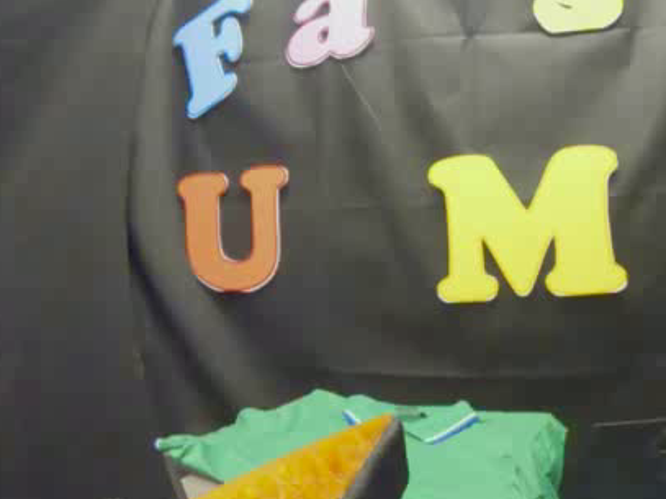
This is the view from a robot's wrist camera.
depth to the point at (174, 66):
4.5 feet.
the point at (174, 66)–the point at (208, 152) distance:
1.1 feet.
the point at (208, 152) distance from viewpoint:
4.3 feet.
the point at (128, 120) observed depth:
4.4 feet.
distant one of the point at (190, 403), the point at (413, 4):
The point at (190, 403).
